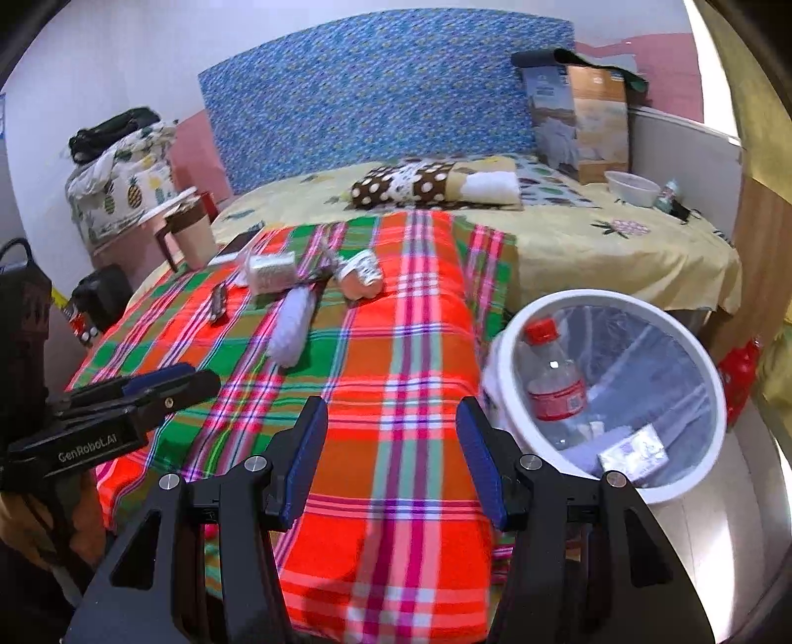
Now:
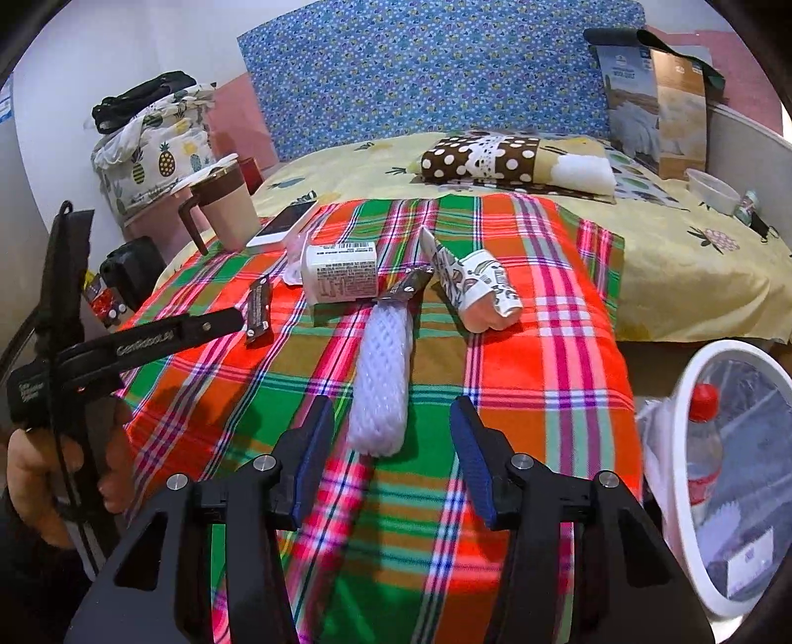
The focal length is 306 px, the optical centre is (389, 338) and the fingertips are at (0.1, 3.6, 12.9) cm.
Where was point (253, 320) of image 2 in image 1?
[215, 309]
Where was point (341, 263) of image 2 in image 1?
[271, 265]
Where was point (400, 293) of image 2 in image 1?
[307, 281]
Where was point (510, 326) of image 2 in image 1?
[377, 294]
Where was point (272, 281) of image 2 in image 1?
[228, 286]
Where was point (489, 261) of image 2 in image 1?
[367, 257]
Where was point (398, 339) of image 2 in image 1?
[301, 303]
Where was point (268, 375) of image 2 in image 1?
[224, 340]
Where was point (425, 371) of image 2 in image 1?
[321, 322]
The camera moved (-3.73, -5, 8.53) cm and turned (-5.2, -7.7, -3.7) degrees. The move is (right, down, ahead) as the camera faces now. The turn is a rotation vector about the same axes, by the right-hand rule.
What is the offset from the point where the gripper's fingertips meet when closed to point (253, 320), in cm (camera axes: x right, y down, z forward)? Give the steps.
Same point in image 1: (215, 309)
Lens distortion: too large to triangulate
Estimated depth ≈ 19.3 cm
Right of the camera ≈ -9.2 cm
Down from the camera ≈ -1.2 cm
Offset = (right, down, depth) − fingertips = (-9.2, -1.2, 19.3) − (0.1, 3.6, 12.9) = (-9.3, -4.8, 6.4) cm
Between the fingers? no
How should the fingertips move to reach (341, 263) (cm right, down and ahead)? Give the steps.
Same point in image 1: (271, 265)
Lens distortion: too large to triangulate
Estimated depth ≈ 17.2 cm
Right of the camera = (x − centre x) × depth / focal length = (341 − 389) × 17.2 / 306 = -2.7 cm
Down from the camera = (y − centre y) × depth / focal length = (263 − 338) × 17.2 / 306 = -4.2 cm
Offset = (right, down, depth) − fingertips = (-2.7, -4.2, 17.2) − (0.1, 3.6, 12.9) = (-2.8, -7.8, 4.3) cm
Between the fingers? no
